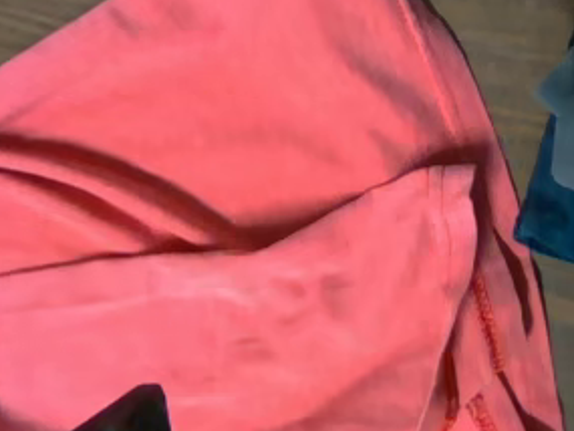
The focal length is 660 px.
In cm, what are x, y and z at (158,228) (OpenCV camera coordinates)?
(-5.6, 0.6, 30.8)

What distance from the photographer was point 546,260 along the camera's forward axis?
0.860ft

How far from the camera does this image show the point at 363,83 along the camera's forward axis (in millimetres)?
278

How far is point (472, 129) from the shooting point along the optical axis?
0.267 meters

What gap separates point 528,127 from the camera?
0.861 ft

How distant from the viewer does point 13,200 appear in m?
0.327

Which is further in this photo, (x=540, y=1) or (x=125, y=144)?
(x=125, y=144)

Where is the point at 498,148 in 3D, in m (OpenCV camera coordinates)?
(0.089, -0.029, 0.265)

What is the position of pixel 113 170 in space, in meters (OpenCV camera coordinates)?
(-0.078, -0.021, 0.318)

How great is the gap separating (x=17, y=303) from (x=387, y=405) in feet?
0.594

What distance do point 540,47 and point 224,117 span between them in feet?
0.465

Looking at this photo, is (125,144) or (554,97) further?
(125,144)

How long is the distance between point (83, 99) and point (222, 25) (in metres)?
0.076

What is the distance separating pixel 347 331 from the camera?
0.918 feet

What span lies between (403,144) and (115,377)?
0.559 ft

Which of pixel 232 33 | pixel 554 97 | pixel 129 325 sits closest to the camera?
pixel 554 97

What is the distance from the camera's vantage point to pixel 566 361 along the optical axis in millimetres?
261

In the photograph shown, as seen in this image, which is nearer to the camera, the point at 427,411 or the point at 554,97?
the point at 554,97

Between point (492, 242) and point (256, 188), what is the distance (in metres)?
0.106

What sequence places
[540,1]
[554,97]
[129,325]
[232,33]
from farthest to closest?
[129,325], [232,33], [540,1], [554,97]

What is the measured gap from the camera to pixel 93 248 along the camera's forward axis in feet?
1.050

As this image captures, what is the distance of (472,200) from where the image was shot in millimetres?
258

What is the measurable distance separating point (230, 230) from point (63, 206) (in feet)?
0.259
